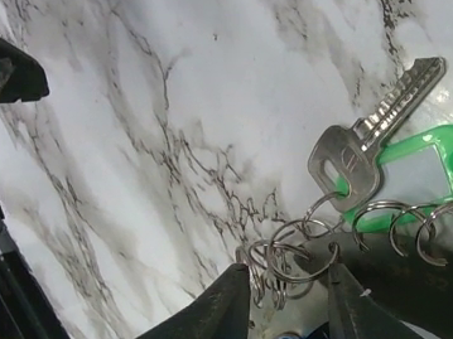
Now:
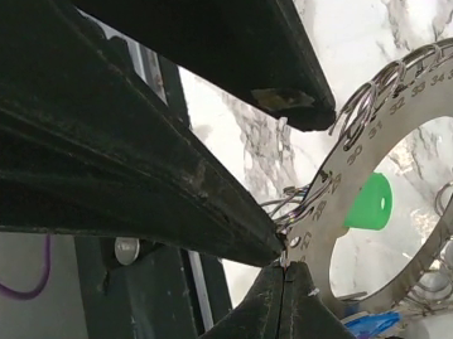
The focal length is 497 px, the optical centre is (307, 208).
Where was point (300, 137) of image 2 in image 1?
[107, 272]
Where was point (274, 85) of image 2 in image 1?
moved
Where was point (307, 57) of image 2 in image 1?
moved
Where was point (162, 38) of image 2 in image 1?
moved
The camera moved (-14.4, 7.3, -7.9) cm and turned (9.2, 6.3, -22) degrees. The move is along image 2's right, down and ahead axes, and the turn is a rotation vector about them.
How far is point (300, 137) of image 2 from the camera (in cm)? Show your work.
Same point in image 1: (107, 272)
Lens distortion: small
Without the rotation = (107, 272) rotated by (-9.2, -6.3, 22) degrees = (10, 261)
Disparity in x = 10 - 300 = -290 px
Pixels from centre = 10 - 307 = -297 px
Depth = (focal length * move right - pixels from centre * move ahead) / disparity = (497 * (-14.4) - (-297) * (-7.9)) / (-290) = (-7156.8 - 2346.3) / (-290) = -9503.1 / (-290) = 32.8 cm
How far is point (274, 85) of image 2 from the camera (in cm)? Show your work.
Same point in image 1: it moved, so can't triangulate
Estimated depth ~ 11.8 cm
